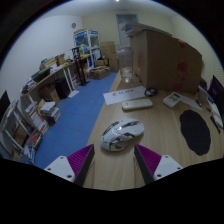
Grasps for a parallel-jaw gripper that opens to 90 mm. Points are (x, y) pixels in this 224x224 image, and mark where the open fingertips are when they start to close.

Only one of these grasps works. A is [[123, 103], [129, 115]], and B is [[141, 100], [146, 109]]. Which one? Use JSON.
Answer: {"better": "B", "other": "off_balance"}

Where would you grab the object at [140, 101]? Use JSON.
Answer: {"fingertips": [[132, 100], [139, 112]]}

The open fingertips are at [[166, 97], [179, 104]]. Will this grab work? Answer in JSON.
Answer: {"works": true}

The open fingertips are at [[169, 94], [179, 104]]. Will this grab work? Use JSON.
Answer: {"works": true}

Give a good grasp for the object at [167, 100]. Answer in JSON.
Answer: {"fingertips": [[166, 96], [179, 105]]}

